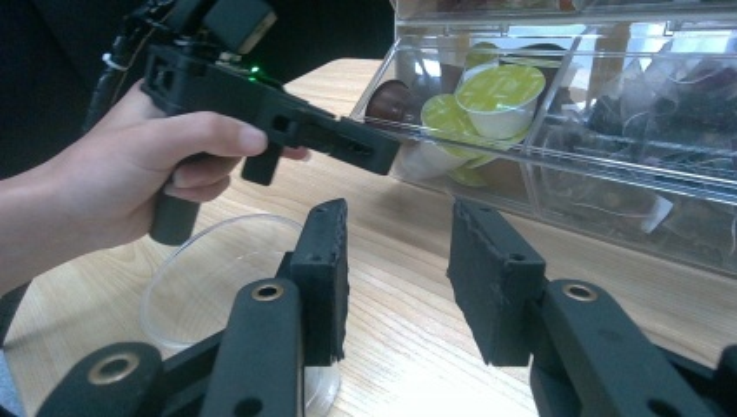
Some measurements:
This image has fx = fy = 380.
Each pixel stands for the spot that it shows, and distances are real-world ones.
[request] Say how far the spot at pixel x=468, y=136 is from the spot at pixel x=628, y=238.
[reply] About 0.117m
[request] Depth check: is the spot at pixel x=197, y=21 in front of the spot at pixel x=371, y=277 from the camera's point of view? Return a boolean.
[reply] True
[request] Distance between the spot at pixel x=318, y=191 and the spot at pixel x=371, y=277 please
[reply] About 0.126m
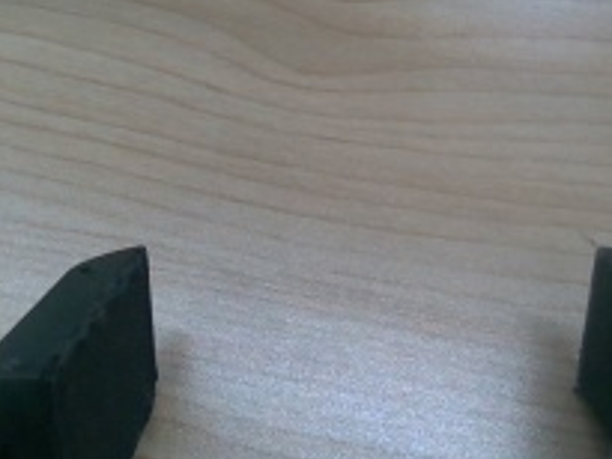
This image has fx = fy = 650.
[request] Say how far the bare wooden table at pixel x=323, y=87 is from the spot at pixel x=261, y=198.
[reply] About 0.031m
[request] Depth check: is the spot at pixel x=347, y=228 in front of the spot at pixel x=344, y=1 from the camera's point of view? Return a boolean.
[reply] True
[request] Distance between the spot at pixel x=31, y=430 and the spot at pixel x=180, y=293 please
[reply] About 0.053m
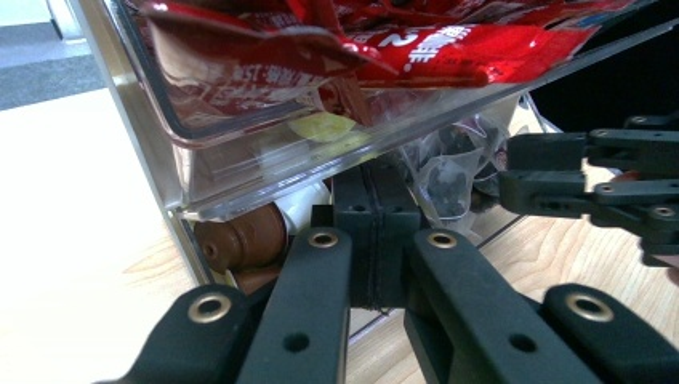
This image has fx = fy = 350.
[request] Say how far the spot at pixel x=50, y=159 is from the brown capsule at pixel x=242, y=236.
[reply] About 0.230m
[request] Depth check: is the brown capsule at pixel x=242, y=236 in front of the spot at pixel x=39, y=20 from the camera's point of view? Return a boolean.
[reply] True
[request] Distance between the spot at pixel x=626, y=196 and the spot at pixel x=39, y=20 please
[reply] About 1.992m
